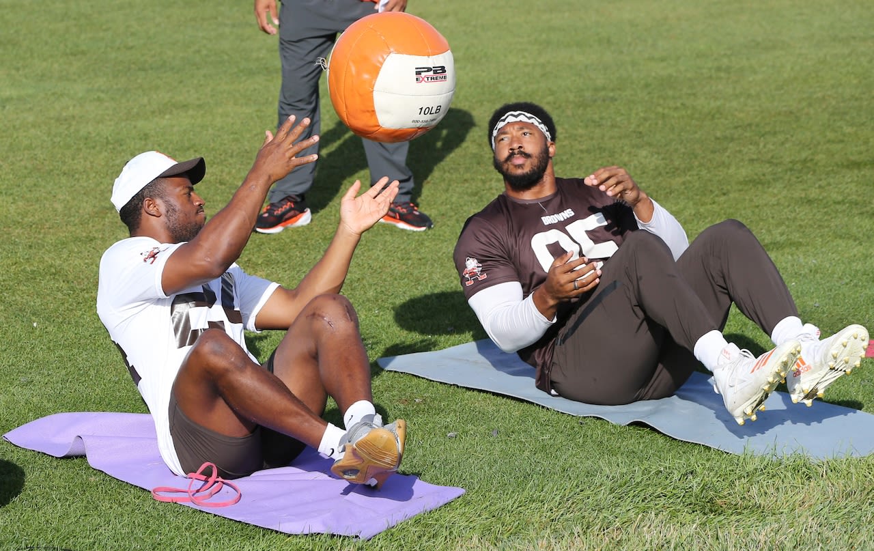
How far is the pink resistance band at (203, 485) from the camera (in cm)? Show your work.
Edge pixels: (152, 489), (240, 500)
True size ≈ 37.5 cm
Size in pixels = √((240 − 152)² + (500 − 489)²) = 89 px
Focal length ≈ 2010 px
Distance from the camera = focal length × true size ÷ size in pixels = 2010 × 37.5 ÷ 89 = 846.9 cm
